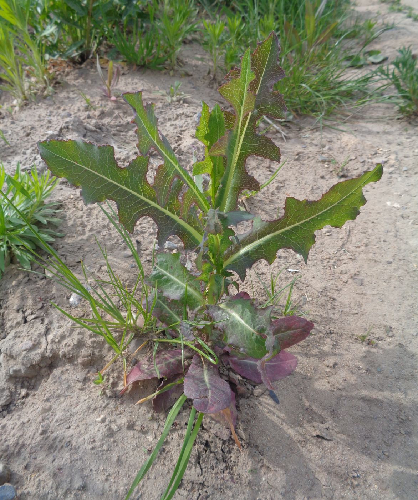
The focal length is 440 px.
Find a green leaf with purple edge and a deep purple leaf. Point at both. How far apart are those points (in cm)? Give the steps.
Green leaf with purple edge: pixel (246, 116), depth ≈ 28.5 cm
Deep purple leaf: pixel (270, 366), depth ≈ 31.3 cm
Gap in the image plane ≈ 17.1 cm
Depth gap = 31.3 − 28.5 = 2.8 cm
Distance = √(gap in the image plane² + depth gap²) = √(17.1² + 2.8²) = 17.3 cm
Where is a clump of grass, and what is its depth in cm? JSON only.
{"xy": [101, 294], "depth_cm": 36.3}
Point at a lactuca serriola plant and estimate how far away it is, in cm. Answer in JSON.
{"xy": [209, 237], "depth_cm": 29.8}
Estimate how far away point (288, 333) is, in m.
0.301
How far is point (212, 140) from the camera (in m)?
0.285
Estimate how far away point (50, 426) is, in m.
0.300
